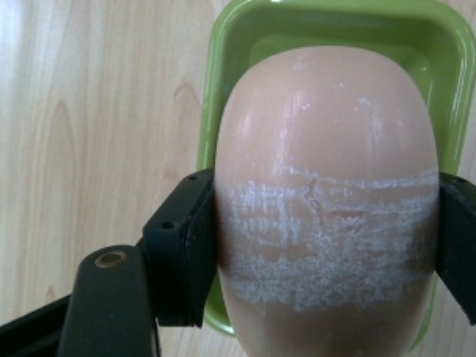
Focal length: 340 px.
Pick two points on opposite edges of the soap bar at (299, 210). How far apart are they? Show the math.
Physical size ≈ 4.8 cm
Endpoints: (217, 210), (435, 210)
Size in the image = 435 - 217 = 218 px
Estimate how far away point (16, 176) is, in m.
0.17
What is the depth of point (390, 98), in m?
0.07
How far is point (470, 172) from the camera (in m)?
0.15
